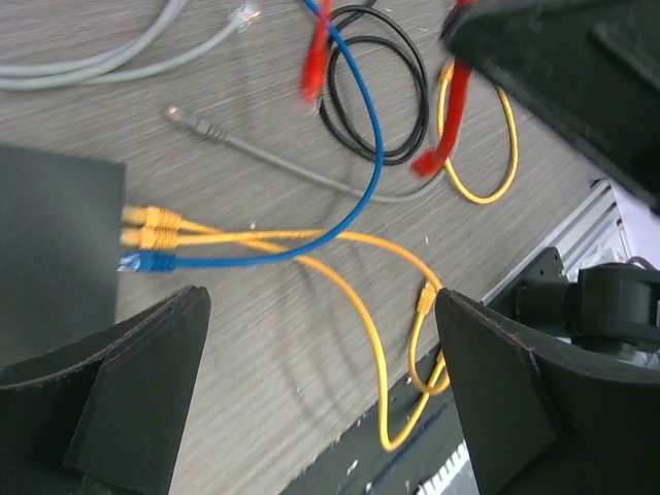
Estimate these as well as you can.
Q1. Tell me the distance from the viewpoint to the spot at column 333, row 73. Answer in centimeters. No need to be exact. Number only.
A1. 35

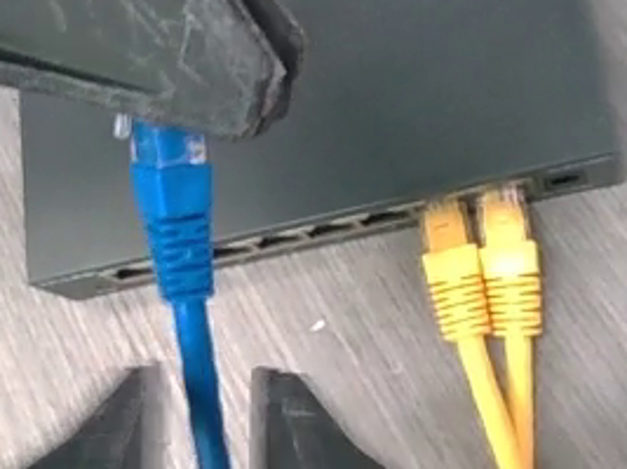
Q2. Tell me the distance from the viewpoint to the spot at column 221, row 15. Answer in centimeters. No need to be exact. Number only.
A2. 13

